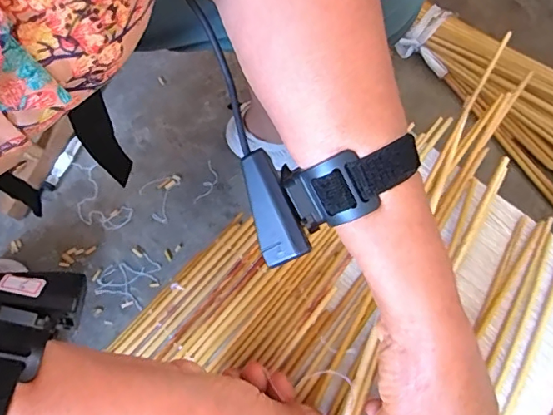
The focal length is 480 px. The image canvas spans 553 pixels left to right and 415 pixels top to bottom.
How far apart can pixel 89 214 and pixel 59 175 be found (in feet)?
0.263

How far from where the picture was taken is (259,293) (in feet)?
1.235

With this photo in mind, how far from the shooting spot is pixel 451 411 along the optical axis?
262 millimetres

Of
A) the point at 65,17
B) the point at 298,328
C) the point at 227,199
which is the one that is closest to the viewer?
the point at 65,17

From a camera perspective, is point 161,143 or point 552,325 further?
point 161,143

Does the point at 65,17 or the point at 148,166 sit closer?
the point at 65,17

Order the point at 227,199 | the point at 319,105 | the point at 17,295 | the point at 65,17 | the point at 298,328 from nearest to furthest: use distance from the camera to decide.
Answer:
the point at 65,17 → the point at 319,105 → the point at 17,295 → the point at 298,328 → the point at 227,199

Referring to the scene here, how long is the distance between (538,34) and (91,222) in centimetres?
82.5

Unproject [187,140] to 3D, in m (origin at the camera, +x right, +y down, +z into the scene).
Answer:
(-0.143, -0.110, 0.764)

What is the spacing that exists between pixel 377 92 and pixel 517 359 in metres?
0.244

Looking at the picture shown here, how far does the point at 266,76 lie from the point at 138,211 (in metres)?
0.516

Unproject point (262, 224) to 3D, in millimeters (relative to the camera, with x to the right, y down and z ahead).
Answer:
(-9, 9, 294)

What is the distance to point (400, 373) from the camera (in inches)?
10.58

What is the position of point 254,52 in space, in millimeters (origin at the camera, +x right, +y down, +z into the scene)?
(-13, -87, 262)

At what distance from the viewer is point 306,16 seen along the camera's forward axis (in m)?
0.237

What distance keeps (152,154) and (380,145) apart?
0.562m

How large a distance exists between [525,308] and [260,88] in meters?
0.269

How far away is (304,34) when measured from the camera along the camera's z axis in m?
0.240

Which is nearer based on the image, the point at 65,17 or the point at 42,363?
the point at 65,17

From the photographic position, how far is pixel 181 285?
14.85 inches

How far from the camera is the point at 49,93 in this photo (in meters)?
0.212

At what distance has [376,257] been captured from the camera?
26.4 centimetres

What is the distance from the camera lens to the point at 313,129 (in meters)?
0.255
